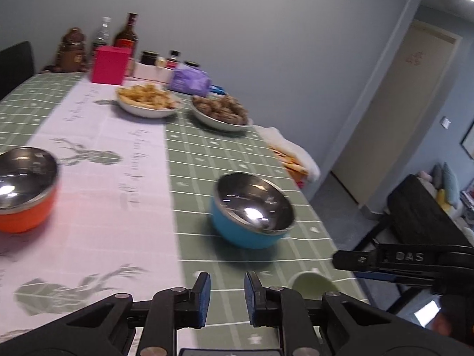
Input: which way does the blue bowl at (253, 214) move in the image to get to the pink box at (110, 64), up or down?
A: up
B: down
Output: A
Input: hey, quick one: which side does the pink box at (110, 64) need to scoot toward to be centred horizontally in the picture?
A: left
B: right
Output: B
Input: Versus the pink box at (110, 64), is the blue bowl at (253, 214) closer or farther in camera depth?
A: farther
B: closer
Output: B
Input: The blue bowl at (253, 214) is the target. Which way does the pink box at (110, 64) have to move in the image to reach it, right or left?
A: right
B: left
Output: A
